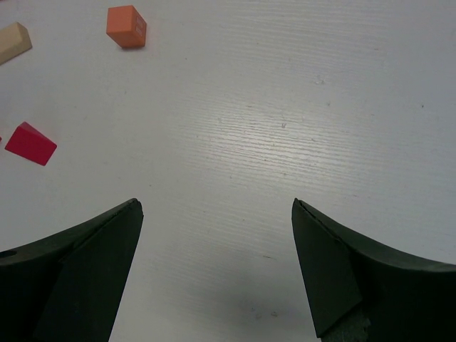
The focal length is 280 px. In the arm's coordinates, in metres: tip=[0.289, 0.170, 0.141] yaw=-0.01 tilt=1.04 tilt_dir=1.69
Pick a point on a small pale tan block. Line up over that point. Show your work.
Small pale tan block: at (15, 39)
Going straight down, the gripper lands at: (248, 210)
Offset right in the image ≈ -0.281 m
Offset up in the image ≈ 0.202 m
Image right, in the arm's axes = (cos(yaw), sin(yaw)) = (cos(-0.01), sin(-0.01)) = (1.000, -0.010)
Image up, in the arm's axes = (-sin(yaw), cos(yaw)) = (0.010, 1.000)
Move = offset right × image right + offset up × image up = -0.281 × (1.000, -0.010) + 0.202 × (0.010, 1.000) = (-0.279, 0.205) m
New position = tip + move = (0.289, 0.170) + (-0.279, 0.205) = (0.010, 0.375) m
Length of the move = √((-0.279)² + 0.205²) = 0.346 m
Lined up already (within 0.02 m)? 0.346 ≥ 0.02, so no
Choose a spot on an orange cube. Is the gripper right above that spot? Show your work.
Orange cube: at (125, 28)
Going straight down, the gripper lands at: (248, 210)
Offset right in the image ≈ -0.124 m
Offset up in the image ≈ 0.187 m
Image right, in the arm's axes = (cos(yaw), sin(yaw)) = (cos(-0.01), sin(-0.01)) = (1.000, -0.010)
Image up, in the arm's axes = (-sin(yaw), cos(yaw)) = (0.010, 1.000)
Move = offset right × image right + offset up × image up = -0.124 × (1.000, -0.010) + 0.187 × (0.010, 1.000) = (-0.122, 0.188) m
New position = tip + move = (0.289, 0.170) + (-0.122, 0.188) = (0.167, 0.358) m
Length of the move = √((-0.122)² + 0.188²) = 0.224 m
Lined up (within 0.02 m)? 0.224 ≥ 0.02, so no
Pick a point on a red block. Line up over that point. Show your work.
Red block: at (27, 142)
Going straight down, the gripper lands at: (248, 210)
Offset right in the image ≈ -0.247 m
Offset up in the image ≈ 0.073 m
Image right, in the arm's axes = (cos(yaw), sin(yaw)) = (cos(-0.01), sin(-0.01)) = (1.000, -0.010)
Image up, in the arm's axes = (-sin(yaw), cos(yaw)) = (0.010, 1.000)
Move = offset right × image right + offset up × image up = -0.247 × (1.000, -0.010) + 0.073 × (0.010, 1.000) = (-0.246, 0.075) m
New position = tip + move = (0.289, 0.170) + (-0.246, 0.075) = (0.043, 0.245) m
Length of the move = √((-0.246)² + 0.075²) = 0.257 m
Lined up already (within 0.02 m)? 0.257 ≥ 0.02, so no
